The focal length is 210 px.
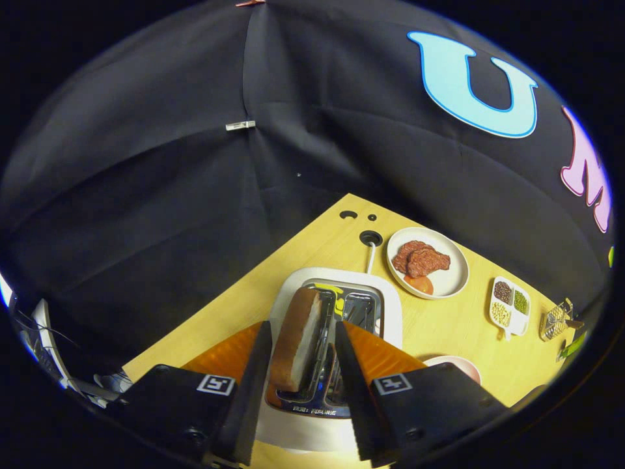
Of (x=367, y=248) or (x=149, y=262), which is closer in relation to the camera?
(x=367, y=248)

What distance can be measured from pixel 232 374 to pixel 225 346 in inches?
1.14

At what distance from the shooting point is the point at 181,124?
444 mm

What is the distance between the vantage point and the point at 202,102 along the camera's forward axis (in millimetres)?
449

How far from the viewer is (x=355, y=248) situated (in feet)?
1.52

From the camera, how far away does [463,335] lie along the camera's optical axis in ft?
0.92

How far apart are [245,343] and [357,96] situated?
1.966 ft

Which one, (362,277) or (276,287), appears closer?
(362,277)

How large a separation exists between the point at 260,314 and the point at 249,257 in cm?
55.8

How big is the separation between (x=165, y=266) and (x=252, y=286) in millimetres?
456

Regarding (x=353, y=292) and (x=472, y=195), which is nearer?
(x=353, y=292)

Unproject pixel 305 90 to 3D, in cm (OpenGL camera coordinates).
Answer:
(-1.7, 48.5, -48.9)

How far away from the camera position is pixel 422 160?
451 mm

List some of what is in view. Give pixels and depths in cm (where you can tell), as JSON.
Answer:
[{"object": "white toaster", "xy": [334, 306], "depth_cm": 18.4}, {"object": "divided dish", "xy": [510, 306]}, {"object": "bench", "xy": [249, 294], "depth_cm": 36.6}]

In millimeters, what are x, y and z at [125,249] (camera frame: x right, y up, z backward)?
(-587, -44, -480)

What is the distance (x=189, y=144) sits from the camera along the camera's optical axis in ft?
1.65

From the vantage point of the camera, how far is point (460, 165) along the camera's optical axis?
39.1 cm

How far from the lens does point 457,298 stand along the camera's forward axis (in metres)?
0.35
